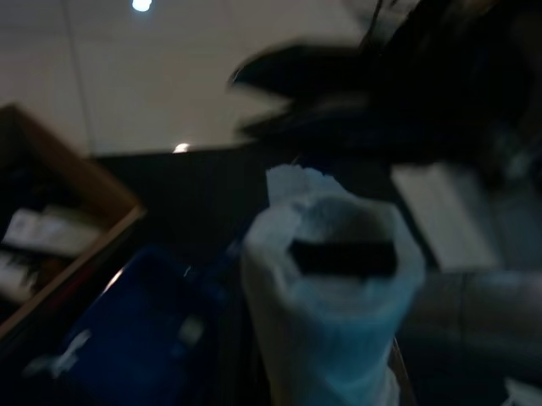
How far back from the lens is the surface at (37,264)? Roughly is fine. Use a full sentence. Along the camera's viewing axis, the surface at (37,264) is 506 millimeters out.
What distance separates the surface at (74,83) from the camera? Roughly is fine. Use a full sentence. The distance from the camera to the surface at (74,83) is 799 millimeters.
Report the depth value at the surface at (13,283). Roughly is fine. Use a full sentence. The estimated depth of the surface at (13,283) from the camera is 477 millimeters.
